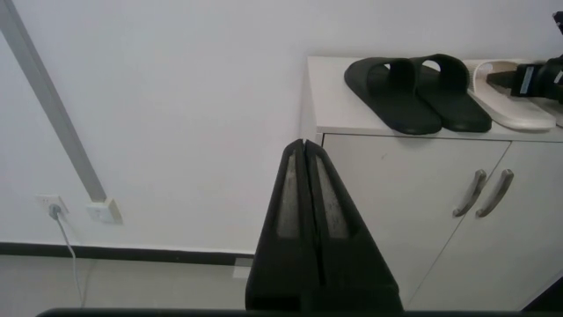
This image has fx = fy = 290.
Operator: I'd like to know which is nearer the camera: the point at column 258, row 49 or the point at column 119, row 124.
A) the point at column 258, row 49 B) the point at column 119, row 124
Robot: A) the point at column 258, row 49
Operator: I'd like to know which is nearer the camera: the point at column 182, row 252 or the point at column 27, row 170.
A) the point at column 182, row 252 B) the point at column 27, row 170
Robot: B) the point at column 27, row 170
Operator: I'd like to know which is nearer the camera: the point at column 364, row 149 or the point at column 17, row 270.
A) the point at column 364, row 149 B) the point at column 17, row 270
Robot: A) the point at column 364, row 149
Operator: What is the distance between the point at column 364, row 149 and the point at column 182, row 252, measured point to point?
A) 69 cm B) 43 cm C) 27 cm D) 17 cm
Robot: A) 69 cm
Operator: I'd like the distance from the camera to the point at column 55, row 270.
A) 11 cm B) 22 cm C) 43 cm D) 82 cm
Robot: D) 82 cm
